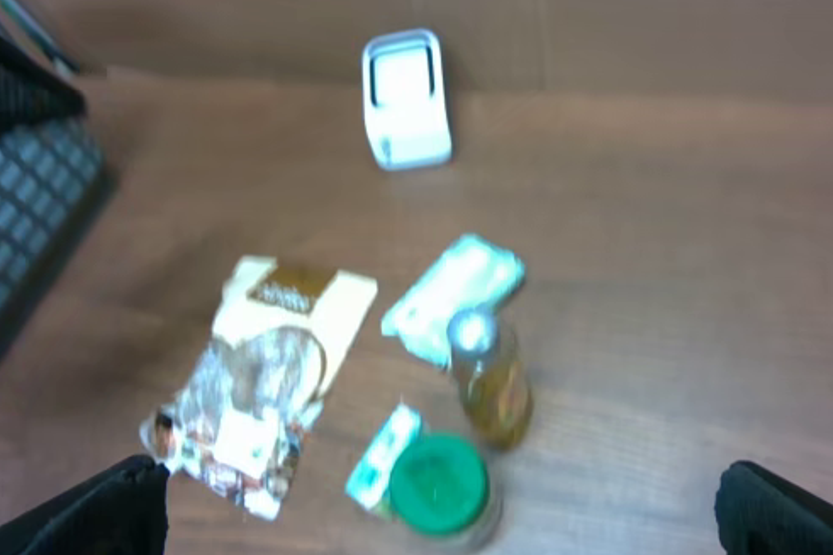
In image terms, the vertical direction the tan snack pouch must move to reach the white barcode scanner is up.
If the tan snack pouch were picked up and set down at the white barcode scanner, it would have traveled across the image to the right.
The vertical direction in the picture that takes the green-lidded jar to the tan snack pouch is up.
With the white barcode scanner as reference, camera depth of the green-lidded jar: closer.
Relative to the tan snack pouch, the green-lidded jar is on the right in the image.
